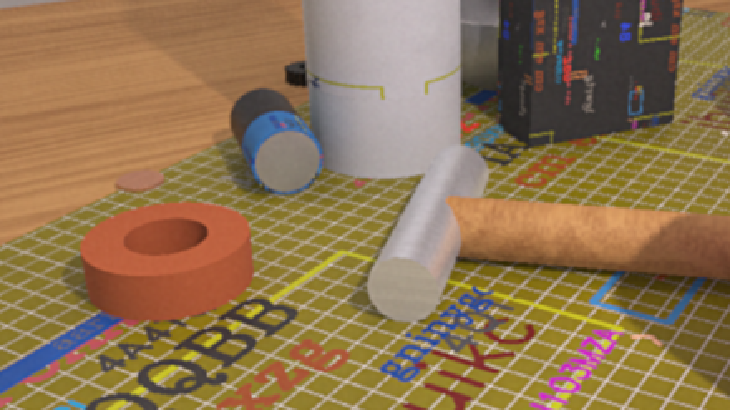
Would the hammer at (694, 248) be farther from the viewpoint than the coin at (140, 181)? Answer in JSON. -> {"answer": false}
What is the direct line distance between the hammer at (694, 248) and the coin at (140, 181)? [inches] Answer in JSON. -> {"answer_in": 10.3}
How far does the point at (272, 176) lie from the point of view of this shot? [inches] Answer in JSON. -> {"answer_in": 19.1}
